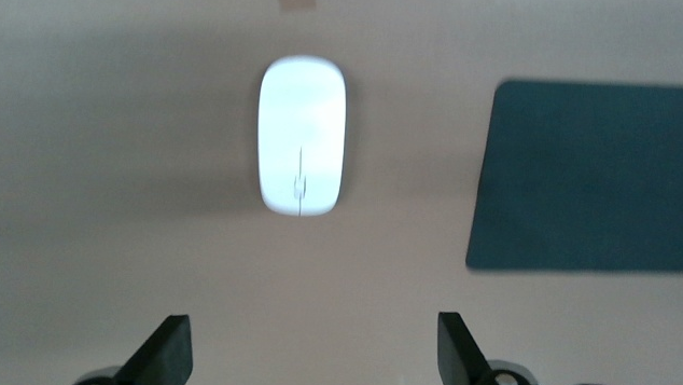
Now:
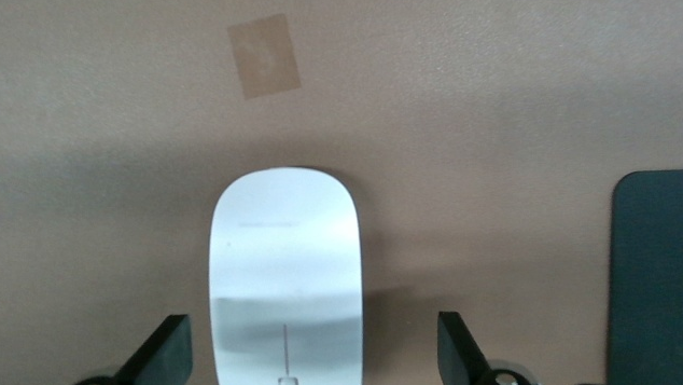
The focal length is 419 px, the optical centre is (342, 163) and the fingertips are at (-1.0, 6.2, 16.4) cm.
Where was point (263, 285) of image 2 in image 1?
[289, 126]
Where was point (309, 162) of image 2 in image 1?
[319, 56]
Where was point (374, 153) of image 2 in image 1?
[358, 54]
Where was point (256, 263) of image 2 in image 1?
[286, 114]
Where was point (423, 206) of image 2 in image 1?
[385, 89]
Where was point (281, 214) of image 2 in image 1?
[302, 86]
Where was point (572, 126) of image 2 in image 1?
[477, 47]
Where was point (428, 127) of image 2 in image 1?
[392, 40]
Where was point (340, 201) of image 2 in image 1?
[336, 82]
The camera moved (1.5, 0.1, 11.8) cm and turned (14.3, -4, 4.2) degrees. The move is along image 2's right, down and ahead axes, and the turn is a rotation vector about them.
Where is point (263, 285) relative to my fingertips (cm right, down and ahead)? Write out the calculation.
In image 1: (289, 126)
Lens distortion: small
Corrected for the turn = (289, 126) rotated by (-14.3, 4, -4.2) degrees = (320, 234)
Disparity in x = 320 - 263 = 57 px
Pixels from centre = 320 - 342 = -22 px
Depth = (focal length * move right - pixels from centre * move ahead) / disparity = (419 * 1.5 - (-22) * 11.8) / 57 = (628.5 - (-259.6)) / 57 = 888.1 / 57 = 15.6 cm
Right of the camera = (x - centre x) * depth / focal length = (263 - 342) * 15.6 / 419 = -2.9 cm
Down from the camera = (y - centre y) * depth / focal length = (285 - 163) * 15.6 / 419 = 4.5 cm
From the fingertips = (right, down, depth) - fingertips = (-2.9, 4.5, 15.6) - (-1.0, 6.2, 16.4) = (-1.9, -1.7, -0.8) cm
Between the fingers? maybe
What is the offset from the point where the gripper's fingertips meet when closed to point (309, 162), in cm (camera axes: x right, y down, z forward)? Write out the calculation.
In image 1: (319, 56)
Lens distortion: small
Corrected for the turn = (319, 56) rotated by (-14.3, 4, -4.2) degrees = (345, 164)
Disparity in x = 345 - 309 = 36 px
Pixels from centre = 345 - 342 = 3 px
Depth = (focal length * move right - pixels from centre * move ahead) / disparity = (419 * 1.5 - 3 * 11.8) / 36 = (628.5 - 35.4) / 36 = 593.1 / 36 = 16.5 cm
Right of the camera = (x - centre x) * depth / focal length = (309 - 342) * 16.5 / 419 = -1.3 cm
Down from the camera = (y - centre y) * depth / focal length = (162 - 163) * 16.5 / 419 = 0.0 cm
From the fingertips = (right, down, depth) - fingertips = (-1.3, 0.0, 16.5) - (-1.0, 6.2, 16.4) = (-0.3, -6.2, 0.1) cm
Between the fingers? no
